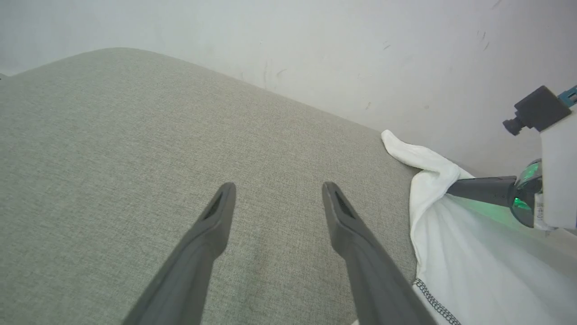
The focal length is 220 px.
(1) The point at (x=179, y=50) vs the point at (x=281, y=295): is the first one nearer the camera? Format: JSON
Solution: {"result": false}
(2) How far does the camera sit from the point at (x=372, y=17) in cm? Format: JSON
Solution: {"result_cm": 42.7}
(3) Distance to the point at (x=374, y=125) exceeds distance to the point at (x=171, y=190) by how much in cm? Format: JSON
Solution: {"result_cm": 38.4}
